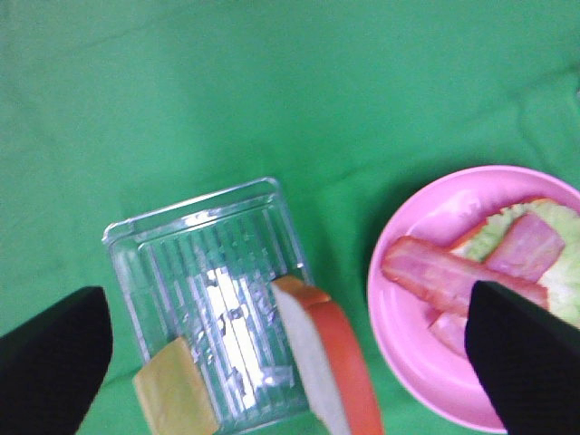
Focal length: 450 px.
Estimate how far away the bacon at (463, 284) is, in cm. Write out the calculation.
Actual size ≈ 4.2 cm
Opposite edges: (453, 312), (473, 261)
Size in pixels = √((473 − 453)² + (312 − 261)²) = 55 px
Depth = focal length × actual size ÷ size in pixels = 450 × 4.2 ÷ 55 = 34.4 cm
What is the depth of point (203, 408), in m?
0.350
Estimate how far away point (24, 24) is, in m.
0.378
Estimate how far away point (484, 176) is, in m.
0.361
